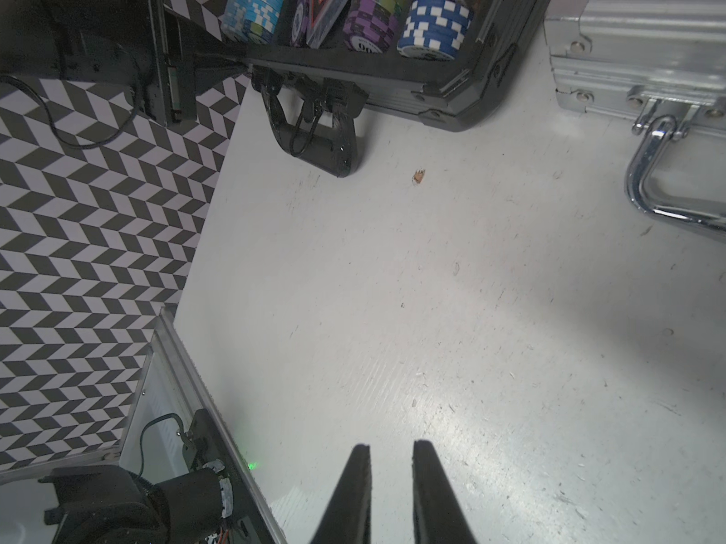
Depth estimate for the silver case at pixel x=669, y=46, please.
11.4 cm

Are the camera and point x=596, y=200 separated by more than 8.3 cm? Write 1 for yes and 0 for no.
1

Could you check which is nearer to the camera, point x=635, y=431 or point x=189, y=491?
point x=635, y=431

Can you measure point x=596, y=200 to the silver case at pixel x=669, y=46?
6.7 cm

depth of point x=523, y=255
18.3 cm

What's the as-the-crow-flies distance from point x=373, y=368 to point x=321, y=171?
17.9 cm

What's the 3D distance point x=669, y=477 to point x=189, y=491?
35.4 cm

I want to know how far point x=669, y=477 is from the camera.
13.7 cm

